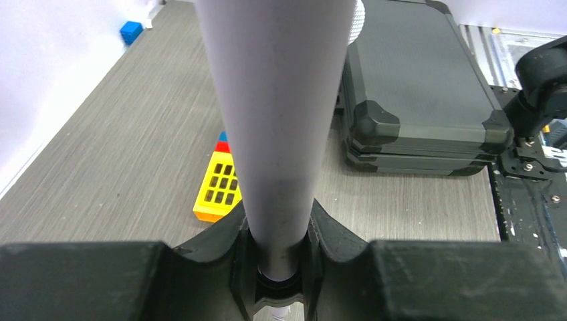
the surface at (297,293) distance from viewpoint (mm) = 128
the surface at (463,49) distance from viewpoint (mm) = 458
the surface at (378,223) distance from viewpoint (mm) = 401
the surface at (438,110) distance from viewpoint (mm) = 376
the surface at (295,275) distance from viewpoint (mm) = 126
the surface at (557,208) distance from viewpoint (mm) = 408
